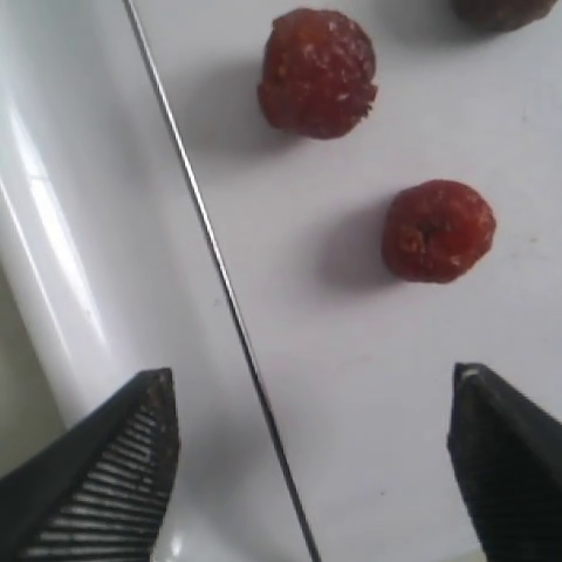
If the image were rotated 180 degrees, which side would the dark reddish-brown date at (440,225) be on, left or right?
Left.
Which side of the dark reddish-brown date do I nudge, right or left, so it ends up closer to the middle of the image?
Right.
